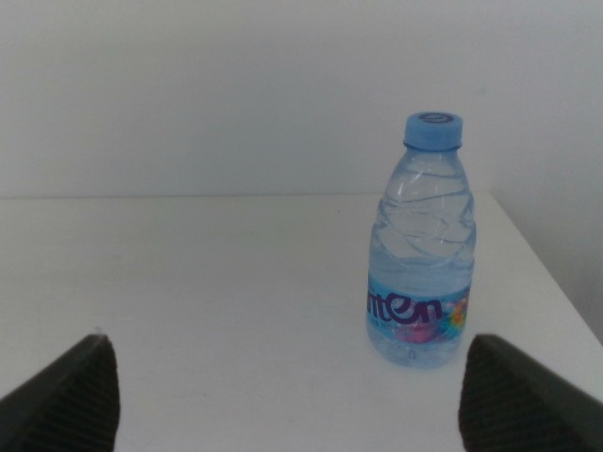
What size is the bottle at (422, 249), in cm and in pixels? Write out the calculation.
True span ≈ 16.2 cm
Edges: (412, 365), (434, 112)
Apparent span = √((434 - 412)² + (365 - 112)²) = 254 px
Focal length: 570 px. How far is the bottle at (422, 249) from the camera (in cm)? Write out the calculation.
Distance from the camera = focal length · true span / apparent span = 570 · 16.2 / 254 = 36.4 cm
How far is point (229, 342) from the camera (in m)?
0.41
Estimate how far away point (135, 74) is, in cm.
58.8
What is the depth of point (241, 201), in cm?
63.2
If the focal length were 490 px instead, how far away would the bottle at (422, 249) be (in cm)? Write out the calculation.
Distance from the camera = focal length · true span / apparent span = 490 · 16.2 / 254 = 31.3 cm
